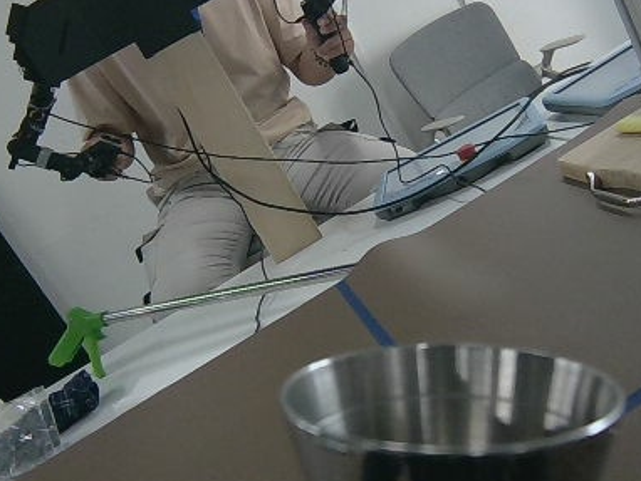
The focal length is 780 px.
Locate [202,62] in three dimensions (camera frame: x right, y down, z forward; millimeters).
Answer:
(-189, -286, 1274)

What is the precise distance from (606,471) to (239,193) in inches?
40.43

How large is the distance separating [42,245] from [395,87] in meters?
1.256

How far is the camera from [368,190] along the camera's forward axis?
1547mm

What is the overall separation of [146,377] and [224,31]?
85.9 cm

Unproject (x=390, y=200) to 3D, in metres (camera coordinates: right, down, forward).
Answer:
(0.109, -0.063, 1.213)

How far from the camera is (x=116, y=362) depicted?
52.46 inches

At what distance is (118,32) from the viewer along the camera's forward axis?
1.245m

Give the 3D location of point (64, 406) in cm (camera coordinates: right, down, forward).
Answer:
(-35.9, 23.5, 113.3)

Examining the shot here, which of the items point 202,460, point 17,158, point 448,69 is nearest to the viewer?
point 202,460

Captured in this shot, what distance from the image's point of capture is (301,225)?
1.339 metres

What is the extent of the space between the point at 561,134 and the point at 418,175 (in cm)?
23.1

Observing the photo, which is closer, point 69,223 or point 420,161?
point 420,161

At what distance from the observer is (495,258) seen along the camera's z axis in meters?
0.592

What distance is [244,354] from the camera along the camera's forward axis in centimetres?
70.2

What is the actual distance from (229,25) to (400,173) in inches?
24.82

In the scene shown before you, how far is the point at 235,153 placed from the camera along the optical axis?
4.288 feet

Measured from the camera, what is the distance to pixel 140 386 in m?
1.143

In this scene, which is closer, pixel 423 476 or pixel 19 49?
pixel 423 476

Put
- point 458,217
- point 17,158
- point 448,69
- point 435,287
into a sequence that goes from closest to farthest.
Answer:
point 435,287 → point 458,217 → point 17,158 → point 448,69

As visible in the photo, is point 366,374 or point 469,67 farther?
point 469,67

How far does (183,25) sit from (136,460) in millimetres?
821

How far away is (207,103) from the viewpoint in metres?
1.286
